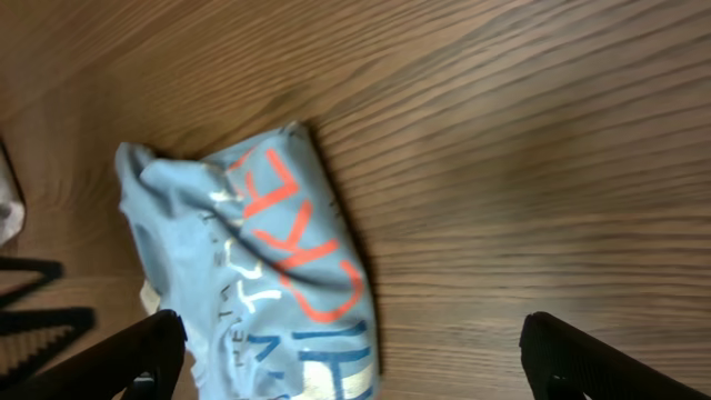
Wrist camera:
Comparing the surface at (562, 363) and the surface at (131, 107), the smaller distance from the camera belongs to the surface at (562, 363).
The z-distance from the camera to the surface at (513, 292) is 9.2 inches.
The distance between the lens and the surface at (210, 297) is 11.3 inches.
The depth of the surface at (196, 190) is 11.1 inches.
In camera coordinates, the surface at (599, 282) has a depth of 8.3 inches.
The camera depth at the surface at (480, 68) is 8.2 inches.
The distance of the surface at (480, 68) from the surface at (599, 282) is about 5.7 inches.
A straight line from the surface at (562, 363) to the surface at (131, 107) would be 14.9 inches long.
